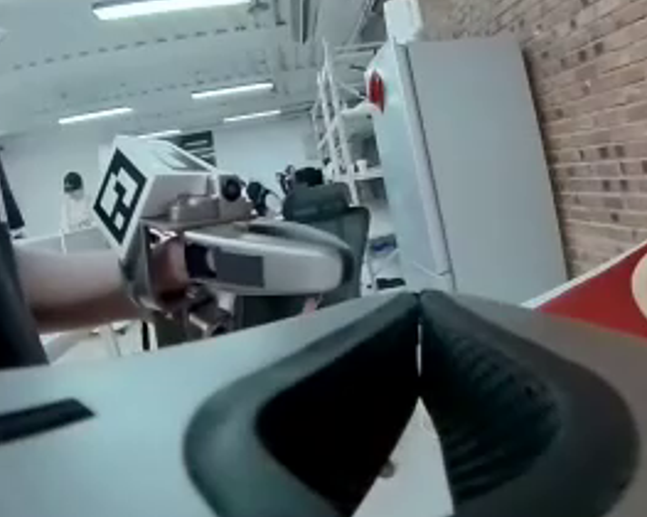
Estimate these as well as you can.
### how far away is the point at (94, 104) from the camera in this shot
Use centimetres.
420.4 centimetres

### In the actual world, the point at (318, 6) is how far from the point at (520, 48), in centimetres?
248.3 centimetres

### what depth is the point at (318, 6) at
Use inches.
115.4 inches

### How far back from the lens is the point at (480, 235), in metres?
1.293 metres

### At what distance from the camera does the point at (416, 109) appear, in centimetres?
117.3 centimetres

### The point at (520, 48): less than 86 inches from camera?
yes

